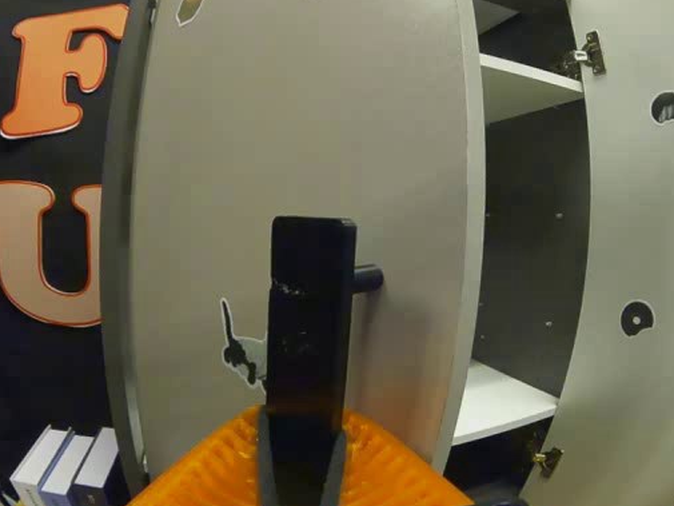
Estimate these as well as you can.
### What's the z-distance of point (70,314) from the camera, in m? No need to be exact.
0.69

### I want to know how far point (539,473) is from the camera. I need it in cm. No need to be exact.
43

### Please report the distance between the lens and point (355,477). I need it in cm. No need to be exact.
10

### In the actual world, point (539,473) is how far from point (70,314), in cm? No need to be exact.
82

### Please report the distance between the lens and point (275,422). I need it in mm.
112

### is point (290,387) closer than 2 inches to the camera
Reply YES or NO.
NO

